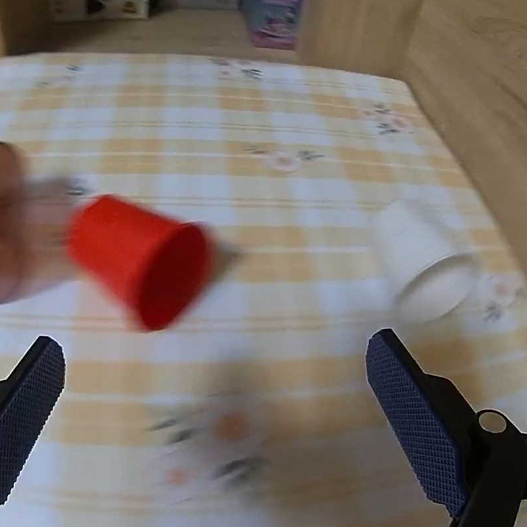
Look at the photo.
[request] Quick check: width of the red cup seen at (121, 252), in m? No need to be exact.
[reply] 0.05 m
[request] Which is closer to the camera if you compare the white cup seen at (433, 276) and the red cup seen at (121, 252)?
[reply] the red cup
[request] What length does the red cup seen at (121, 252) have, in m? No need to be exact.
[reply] 0.08 m
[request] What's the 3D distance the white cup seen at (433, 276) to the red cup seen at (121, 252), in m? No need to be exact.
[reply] 0.19 m
